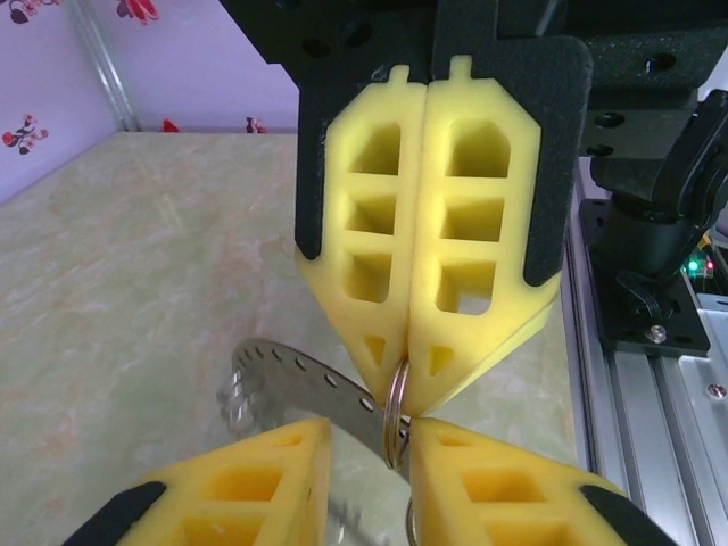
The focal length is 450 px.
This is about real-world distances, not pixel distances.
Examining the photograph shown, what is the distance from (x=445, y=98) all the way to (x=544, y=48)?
1.7 centimetres

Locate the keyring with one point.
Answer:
(394, 423)

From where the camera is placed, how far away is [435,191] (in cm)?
7.9

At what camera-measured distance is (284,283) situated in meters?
0.422

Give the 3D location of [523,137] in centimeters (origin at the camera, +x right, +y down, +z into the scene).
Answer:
(2.6, -2.2, 7.3)

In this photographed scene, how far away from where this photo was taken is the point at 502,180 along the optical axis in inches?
2.94

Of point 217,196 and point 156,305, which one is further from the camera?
point 217,196

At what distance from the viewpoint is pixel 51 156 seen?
686 mm

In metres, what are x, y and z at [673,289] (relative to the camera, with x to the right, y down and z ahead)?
(0.250, 0.014, 0.357)

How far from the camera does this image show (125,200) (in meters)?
0.580

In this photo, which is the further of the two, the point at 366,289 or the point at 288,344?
the point at 288,344

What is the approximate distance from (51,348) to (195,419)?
0.556ft

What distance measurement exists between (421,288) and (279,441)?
3.7cm

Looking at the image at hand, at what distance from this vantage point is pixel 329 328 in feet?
1.224

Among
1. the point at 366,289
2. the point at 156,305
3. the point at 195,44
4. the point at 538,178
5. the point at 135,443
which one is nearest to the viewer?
the point at 538,178

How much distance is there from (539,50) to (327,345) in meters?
0.309

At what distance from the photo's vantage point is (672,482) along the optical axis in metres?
0.255

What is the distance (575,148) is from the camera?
2.75 inches
